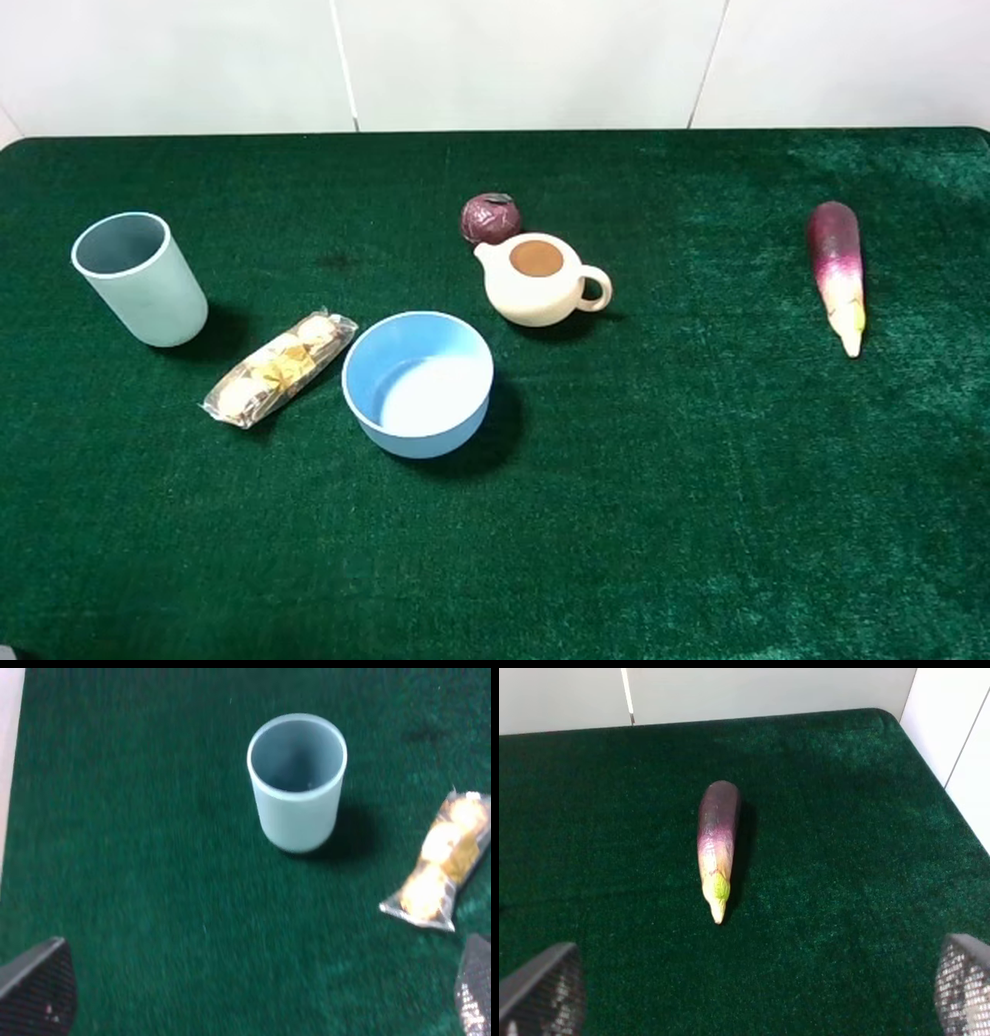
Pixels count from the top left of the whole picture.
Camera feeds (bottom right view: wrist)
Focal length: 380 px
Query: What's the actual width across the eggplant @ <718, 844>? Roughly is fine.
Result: about 4 cm
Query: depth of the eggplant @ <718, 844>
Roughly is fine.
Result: about 44 cm
